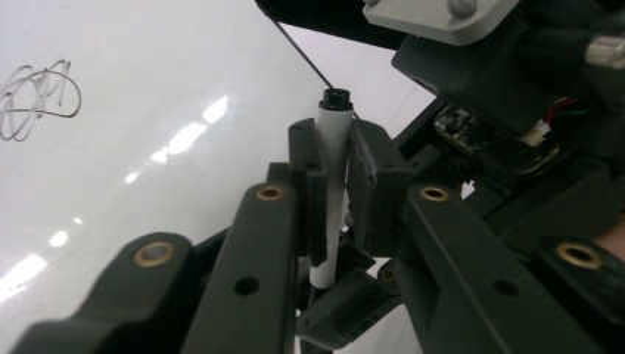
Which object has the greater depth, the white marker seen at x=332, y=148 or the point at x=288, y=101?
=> The point at x=288, y=101.
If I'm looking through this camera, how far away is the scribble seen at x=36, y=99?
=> Roughly 16.3 centimeters.
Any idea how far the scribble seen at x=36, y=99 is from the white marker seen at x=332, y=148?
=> Roughly 16.1 centimeters.
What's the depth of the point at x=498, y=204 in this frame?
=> Roughly 10.7 centimeters.
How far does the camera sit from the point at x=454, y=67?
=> Roughly 8.8 centimeters.
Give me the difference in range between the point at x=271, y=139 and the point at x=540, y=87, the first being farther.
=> Roughly 14.4 centimeters.
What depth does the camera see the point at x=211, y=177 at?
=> Roughly 20.0 centimeters.
